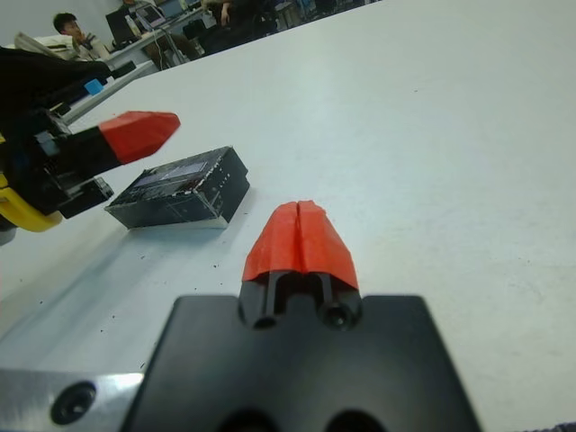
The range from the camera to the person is 1742 mm.
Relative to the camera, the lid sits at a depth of 186 mm.
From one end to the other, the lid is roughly 120 mm.
